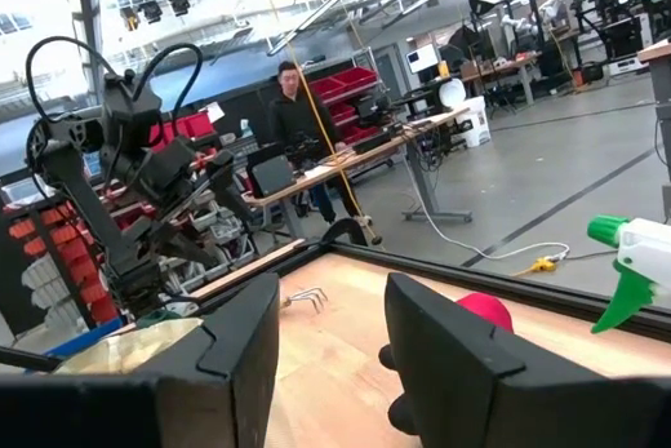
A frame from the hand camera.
The spray bottle at 658,248 is positioned to the gripper's right.
The forward offset of the spray bottle at 658,248 from the gripper's fingertips along the gripper's pointing direction is 0.078 m.
